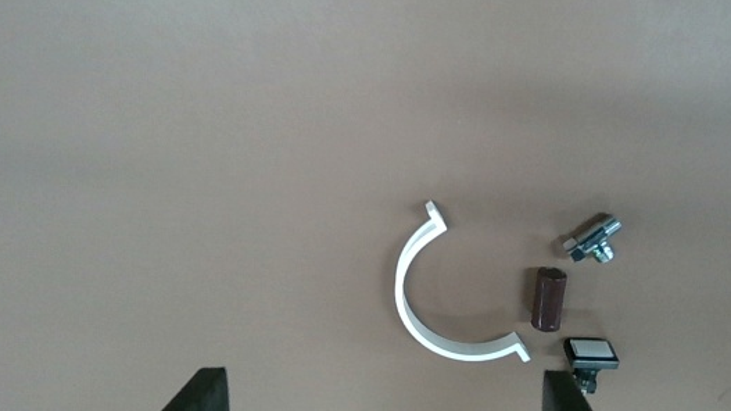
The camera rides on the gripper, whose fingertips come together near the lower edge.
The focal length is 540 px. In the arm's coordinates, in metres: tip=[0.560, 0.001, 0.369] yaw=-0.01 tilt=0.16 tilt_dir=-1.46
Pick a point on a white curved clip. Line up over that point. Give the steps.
White curved clip: pixel (418, 329)
Going straight down, the gripper lands at: (400, 167)
Gap right in the image ≈ 0.014 m
Gap up in the image ≈ -0.170 m
Image right, in the arm's axes = (cos(yaw), sin(yaw)) = (cos(-0.01), sin(-0.01)) = (1.000, -0.010)
Image up, in the arm's axes = (-sin(yaw), cos(yaw)) = (0.010, 1.000)
Move = gap right * image right + gap up * image up = 0.014 * (1.000, -0.010) + (-0.170) * (0.010, 1.000) = (0.012, -0.170) m
Target = tip + move = (0.560, 0.001) + (0.012, -0.170) = (0.572, -0.169) m
Length of the move = sqrt(0.012^2 + (-0.170)^2) = 0.170 m
Lined up to begin with (within 0.02 m)? 0.170 >= 0.02, so no
